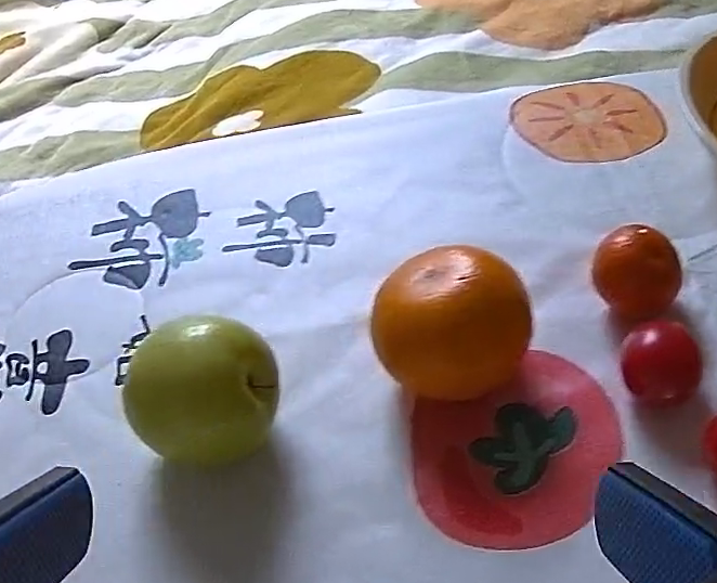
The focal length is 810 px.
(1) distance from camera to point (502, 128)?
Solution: 415 mm.
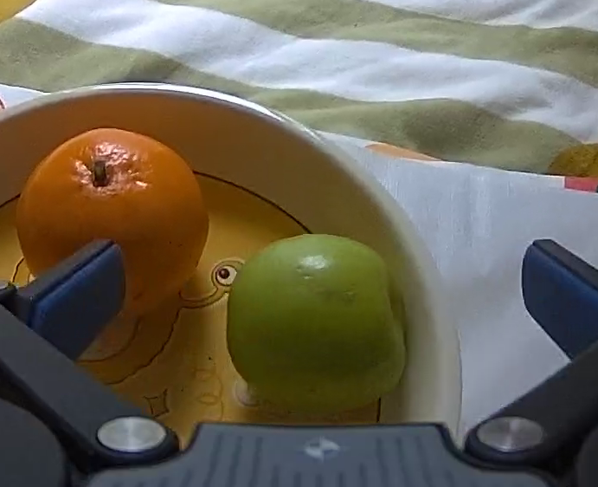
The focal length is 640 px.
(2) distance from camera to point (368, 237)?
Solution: 210 mm.
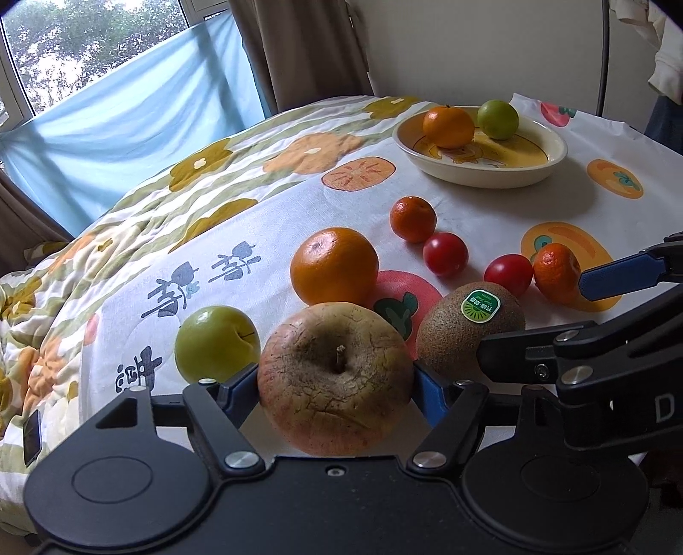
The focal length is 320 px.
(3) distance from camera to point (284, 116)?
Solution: 1087 mm.
